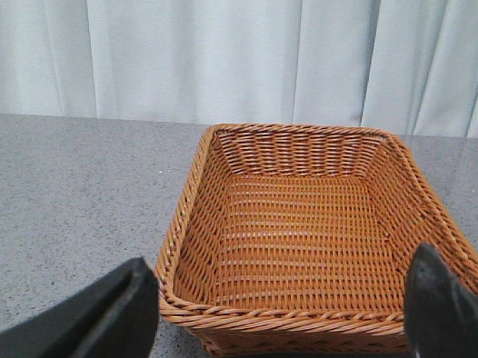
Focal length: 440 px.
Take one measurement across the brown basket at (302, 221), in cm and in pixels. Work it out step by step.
True size ≈ 24.3 cm
Edge pixels: (165, 241), (463, 235)
Size in pixels = √((463 - 165)² + (241 - 235)²) = 298 px
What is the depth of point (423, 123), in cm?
75.9
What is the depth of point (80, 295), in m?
0.08
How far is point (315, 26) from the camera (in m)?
0.66
